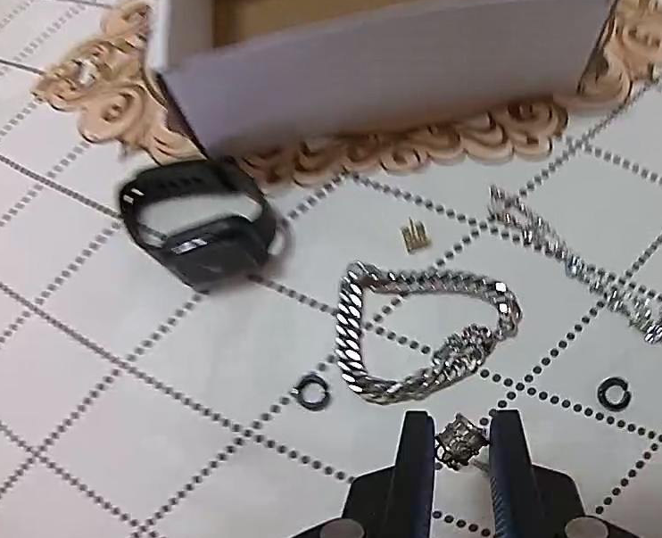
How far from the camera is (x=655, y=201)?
21.5 centimetres

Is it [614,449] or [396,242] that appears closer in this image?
[614,449]

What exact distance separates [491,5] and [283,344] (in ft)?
0.498

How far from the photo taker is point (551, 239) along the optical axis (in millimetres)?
216

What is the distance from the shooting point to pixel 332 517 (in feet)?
0.630

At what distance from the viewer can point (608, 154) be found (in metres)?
0.226

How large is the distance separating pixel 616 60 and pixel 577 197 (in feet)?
0.302

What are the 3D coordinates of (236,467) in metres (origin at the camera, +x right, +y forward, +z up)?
(-0.039, 0.203, -0.076)

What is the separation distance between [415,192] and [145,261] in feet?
0.406

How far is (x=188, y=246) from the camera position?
202 millimetres

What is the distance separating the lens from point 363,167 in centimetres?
23.9

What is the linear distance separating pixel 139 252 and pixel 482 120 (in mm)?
168

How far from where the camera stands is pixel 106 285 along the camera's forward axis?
237 mm

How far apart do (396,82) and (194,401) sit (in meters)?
0.153

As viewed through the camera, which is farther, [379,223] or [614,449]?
[379,223]

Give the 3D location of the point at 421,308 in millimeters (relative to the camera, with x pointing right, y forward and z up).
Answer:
(36, 214, -16)

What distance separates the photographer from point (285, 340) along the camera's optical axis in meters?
0.217

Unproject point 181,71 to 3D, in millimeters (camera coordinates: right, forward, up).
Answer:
(-57, 186, 70)

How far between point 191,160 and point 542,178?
15.4 cm

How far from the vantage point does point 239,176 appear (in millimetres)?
228
